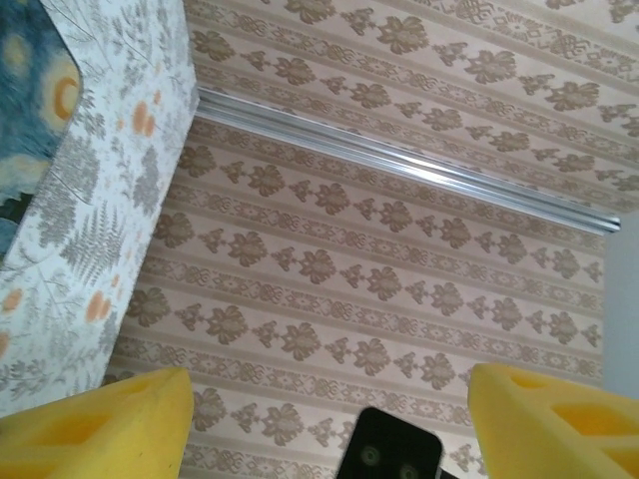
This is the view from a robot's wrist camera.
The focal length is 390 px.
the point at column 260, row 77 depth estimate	26.7 inches
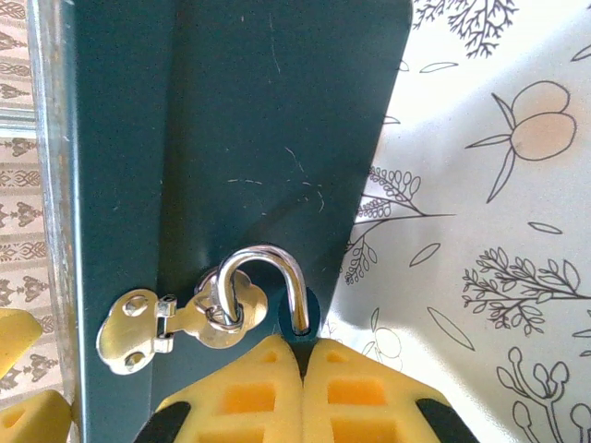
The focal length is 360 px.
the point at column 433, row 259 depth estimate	3.6 inches
